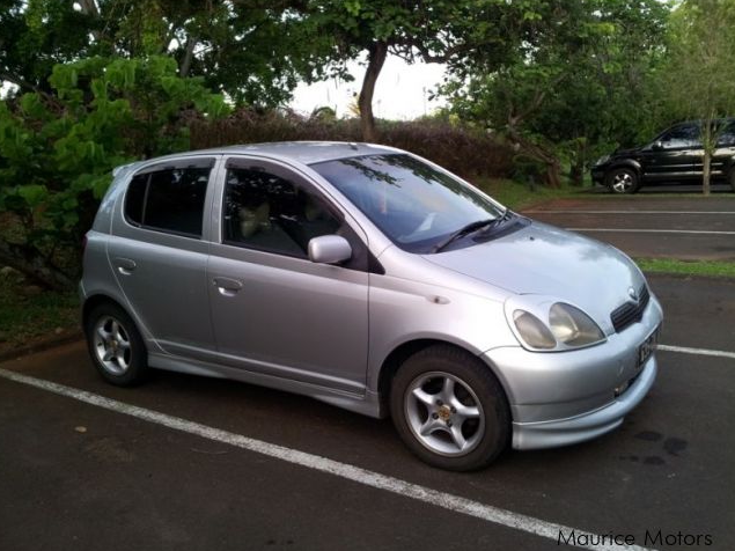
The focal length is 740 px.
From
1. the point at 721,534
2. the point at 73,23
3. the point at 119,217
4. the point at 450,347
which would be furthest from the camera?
the point at 73,23

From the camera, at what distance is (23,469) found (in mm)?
4049

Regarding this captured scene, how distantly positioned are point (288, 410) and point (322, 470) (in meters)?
0.88

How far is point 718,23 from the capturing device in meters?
16.0

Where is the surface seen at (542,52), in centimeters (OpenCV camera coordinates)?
(330, -420, 1398)

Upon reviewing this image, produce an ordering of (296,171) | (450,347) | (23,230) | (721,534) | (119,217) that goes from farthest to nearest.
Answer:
1. (23,230)
2. (119,217)
3. (296,171)
4. (450,347)
5. (721,534)

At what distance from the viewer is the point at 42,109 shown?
646cm

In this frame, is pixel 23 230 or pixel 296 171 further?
pixel 23 230

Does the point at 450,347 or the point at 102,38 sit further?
the point at 102,38

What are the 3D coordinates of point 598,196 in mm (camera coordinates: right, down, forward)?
(5783, -1981, 18537)

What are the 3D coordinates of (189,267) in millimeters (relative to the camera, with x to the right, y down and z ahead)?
(-1099, -46, 4565)

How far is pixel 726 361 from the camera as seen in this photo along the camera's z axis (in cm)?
515

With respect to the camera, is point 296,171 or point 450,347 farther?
point 296,171

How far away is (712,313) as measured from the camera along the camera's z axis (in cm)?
641

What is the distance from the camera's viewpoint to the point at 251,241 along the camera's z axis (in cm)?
437

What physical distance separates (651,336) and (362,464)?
1698 mm

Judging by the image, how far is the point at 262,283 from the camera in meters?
4.24

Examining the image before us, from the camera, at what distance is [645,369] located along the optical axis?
13.3 feet

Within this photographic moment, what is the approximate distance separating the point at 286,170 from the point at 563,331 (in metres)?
1.85

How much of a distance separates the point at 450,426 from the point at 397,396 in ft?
1.03

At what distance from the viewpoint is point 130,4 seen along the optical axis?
43.7 ft

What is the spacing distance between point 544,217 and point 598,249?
35.1ft

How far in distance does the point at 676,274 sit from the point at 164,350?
5431 millimetres
